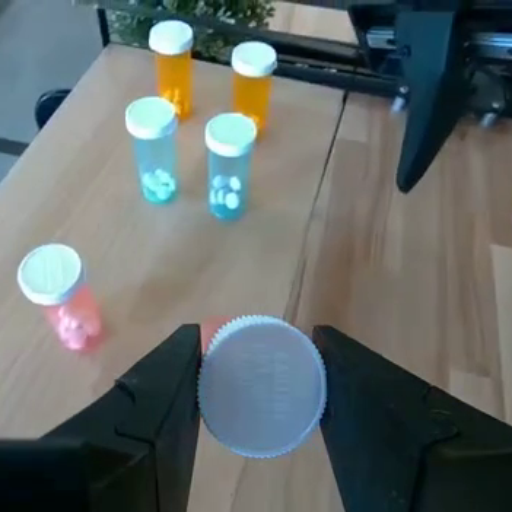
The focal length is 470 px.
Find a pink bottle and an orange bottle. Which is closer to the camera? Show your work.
Pink bottle: at (51, 272), depth ≈ 19.7 cm
Orange bottle: at (253, 53), depth ≈ 28.6 cm
Comparison: 19.7 < 28.6
Closer to the camera: pink bottle
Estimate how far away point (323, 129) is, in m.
0.34
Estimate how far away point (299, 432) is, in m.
0.09
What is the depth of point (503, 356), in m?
0.40
